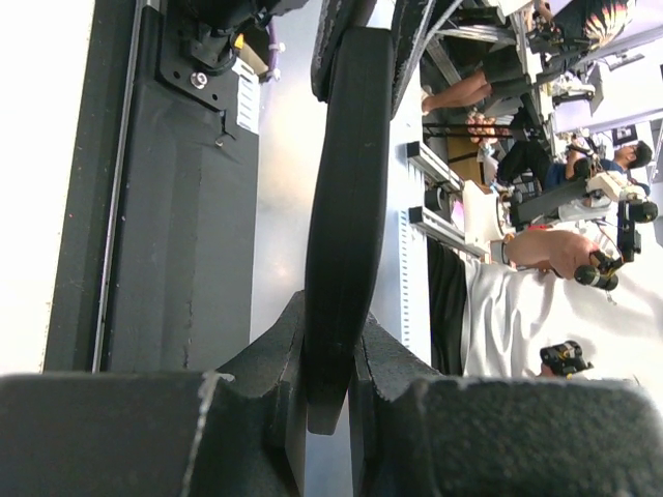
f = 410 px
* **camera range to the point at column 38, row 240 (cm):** 25
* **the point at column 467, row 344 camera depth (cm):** 106
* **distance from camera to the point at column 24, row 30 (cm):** 25
